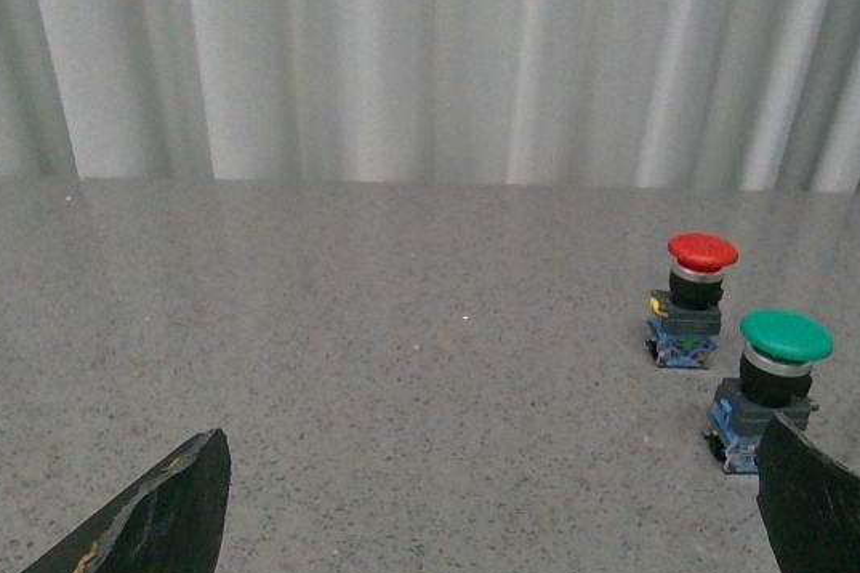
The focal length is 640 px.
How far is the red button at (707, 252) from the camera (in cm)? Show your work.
Real span ≈ 3.6 cm
Endpoints: (671, 252), (737, 252)
Span in the image = 737 - 671 = 66 px
Depth = focal length × real span / span in the image = 640 × 3.6 / 66 = 34.9 cm
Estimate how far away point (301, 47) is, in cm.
65.1
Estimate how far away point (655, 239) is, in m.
0.571
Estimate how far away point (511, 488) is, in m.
0.299
